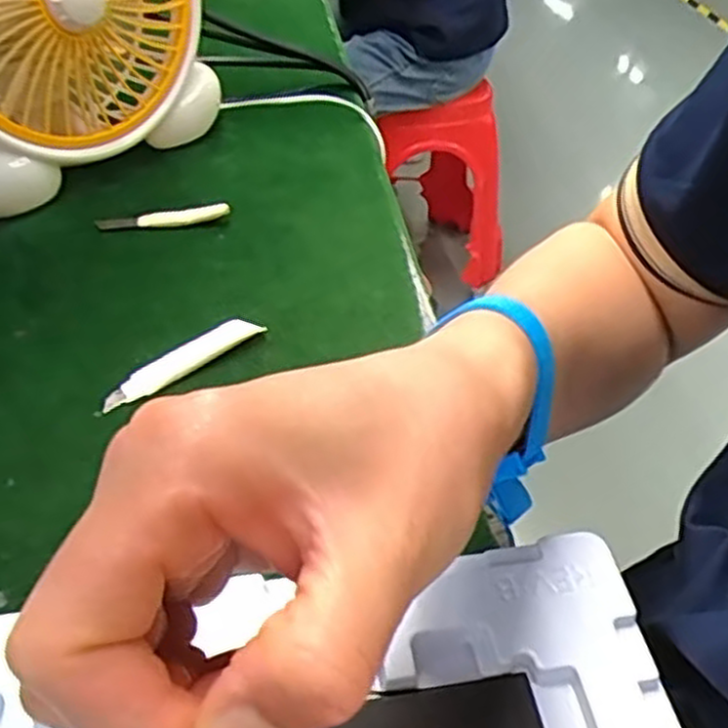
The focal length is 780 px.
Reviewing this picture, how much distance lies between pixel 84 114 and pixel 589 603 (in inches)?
20.82

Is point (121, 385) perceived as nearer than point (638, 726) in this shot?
No

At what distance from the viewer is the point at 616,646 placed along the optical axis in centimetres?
26.8

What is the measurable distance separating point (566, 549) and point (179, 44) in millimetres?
452

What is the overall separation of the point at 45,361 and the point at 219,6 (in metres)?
0.609

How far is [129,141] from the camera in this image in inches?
22.07

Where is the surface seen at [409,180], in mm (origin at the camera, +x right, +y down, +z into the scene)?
(106, -431, 1825)

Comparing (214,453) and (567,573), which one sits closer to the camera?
(214,453)

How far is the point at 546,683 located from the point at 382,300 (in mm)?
247

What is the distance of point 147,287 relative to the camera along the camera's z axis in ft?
1.525

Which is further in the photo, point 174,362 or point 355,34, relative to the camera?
point 355,34

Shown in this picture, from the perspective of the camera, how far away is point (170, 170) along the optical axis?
1.870 ft

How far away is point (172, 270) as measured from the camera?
18.78 inches

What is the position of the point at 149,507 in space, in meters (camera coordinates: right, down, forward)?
(-0.038, 0.026, 0.138)

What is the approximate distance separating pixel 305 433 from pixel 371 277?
1.076 ft

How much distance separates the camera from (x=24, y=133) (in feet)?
1.617

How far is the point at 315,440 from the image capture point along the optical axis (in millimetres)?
154

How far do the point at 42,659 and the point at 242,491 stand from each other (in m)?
0.043

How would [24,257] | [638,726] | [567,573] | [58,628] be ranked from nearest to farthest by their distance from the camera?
1. [58,628]
2. [638,726]
3. [567,573]
4. [24,257]

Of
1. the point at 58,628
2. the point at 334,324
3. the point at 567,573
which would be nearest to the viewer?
the point at 58,628

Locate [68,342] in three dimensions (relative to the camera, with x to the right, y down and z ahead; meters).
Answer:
(-0.163, -0.012, 0.430)

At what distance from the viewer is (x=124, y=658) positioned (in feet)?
0.445

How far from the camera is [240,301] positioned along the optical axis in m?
0.452
